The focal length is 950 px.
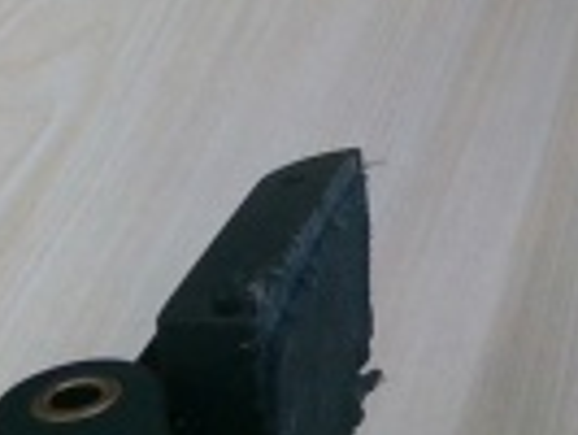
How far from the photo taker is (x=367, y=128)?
248 mm

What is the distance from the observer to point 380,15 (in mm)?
269

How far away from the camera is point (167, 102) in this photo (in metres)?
0.26

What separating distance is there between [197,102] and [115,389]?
0.19 m

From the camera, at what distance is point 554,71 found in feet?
0.82

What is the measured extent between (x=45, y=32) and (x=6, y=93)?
22 millimetres

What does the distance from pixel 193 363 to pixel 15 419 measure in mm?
12

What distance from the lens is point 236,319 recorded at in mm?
75

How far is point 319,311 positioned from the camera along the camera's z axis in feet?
0.29

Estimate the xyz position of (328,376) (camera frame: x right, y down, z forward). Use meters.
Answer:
(0.004, 0.014, 0.089)

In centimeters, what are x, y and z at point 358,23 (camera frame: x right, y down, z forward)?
(2.0, -5.5, 26.8)

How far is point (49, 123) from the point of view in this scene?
0.26 m

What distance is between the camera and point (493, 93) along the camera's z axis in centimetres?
24.8

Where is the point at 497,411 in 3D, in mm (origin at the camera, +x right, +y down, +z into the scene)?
(45, 42, 202)

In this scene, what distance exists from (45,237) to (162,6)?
0.252 feet

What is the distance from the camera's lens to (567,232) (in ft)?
0.73
